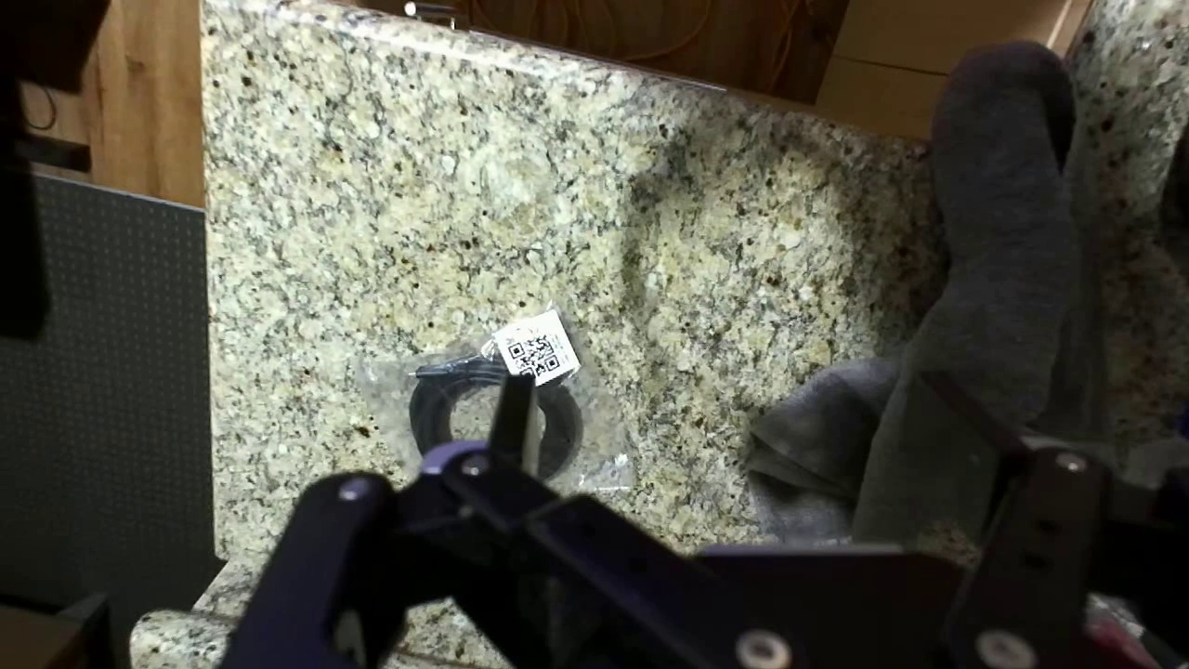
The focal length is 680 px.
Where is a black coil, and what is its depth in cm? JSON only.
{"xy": [429, 415], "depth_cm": 54.2}
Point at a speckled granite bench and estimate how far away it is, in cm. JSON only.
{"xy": [353, 233], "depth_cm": 50.3}
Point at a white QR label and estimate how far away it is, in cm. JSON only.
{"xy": [548, 345], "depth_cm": 51.0}
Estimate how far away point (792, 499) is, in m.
0.55
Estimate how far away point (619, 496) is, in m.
0.59
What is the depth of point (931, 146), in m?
0.46
